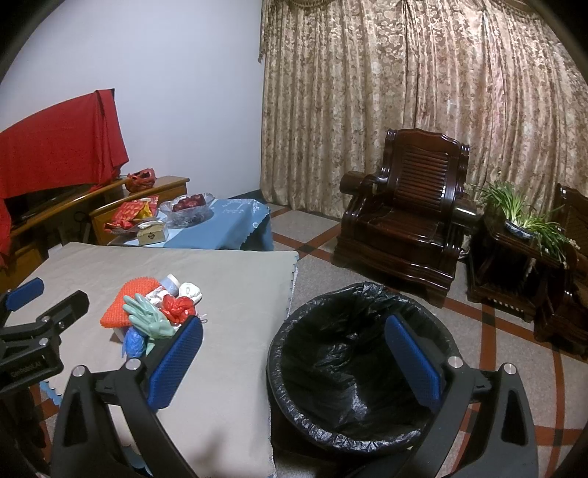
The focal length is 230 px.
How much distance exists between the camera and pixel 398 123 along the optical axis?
5.103 ft

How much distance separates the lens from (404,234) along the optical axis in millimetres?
1176

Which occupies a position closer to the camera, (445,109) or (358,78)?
(445,109)

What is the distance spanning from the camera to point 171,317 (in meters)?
0.375

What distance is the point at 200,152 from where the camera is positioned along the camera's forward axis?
6.519 feet

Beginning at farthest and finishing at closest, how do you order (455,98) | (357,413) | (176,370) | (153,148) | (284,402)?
(153,148) → (455,98) → (357,413) → (284,402) → (176,370)

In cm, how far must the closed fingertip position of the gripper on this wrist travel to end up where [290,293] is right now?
44.4

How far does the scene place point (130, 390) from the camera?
4.8 centimetres

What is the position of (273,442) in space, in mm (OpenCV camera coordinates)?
(-33, 310, 268)

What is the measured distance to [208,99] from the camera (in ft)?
5.896

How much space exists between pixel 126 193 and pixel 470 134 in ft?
9.115

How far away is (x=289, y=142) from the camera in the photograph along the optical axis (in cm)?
235.5

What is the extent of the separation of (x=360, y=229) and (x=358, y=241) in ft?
0.265

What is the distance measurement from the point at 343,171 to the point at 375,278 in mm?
1215

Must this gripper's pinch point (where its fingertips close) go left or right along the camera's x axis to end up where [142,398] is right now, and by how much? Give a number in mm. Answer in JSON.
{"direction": "left", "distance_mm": 48}

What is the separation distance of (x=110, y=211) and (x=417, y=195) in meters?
2.217

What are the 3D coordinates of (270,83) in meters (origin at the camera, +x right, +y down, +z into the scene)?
(-0.290, -2.016, 2.174)

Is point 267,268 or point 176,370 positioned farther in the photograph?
point 267,268

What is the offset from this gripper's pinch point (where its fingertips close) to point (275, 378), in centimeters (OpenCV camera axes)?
(-3.0, 16.0, 17.9)

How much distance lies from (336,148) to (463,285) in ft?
5.569

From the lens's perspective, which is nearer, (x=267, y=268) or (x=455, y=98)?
(x=267, y=268)

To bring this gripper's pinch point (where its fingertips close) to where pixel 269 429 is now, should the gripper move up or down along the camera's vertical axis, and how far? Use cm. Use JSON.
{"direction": "down", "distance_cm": 23.8}

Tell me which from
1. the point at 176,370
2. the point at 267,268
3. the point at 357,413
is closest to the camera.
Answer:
the point at 176,370

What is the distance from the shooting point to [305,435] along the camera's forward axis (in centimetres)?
22.5

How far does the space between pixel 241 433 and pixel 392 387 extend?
12.46 inches

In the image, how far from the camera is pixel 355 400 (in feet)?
1.376

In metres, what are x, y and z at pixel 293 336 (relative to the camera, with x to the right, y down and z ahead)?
(-0.002, 0.156, 0.394)
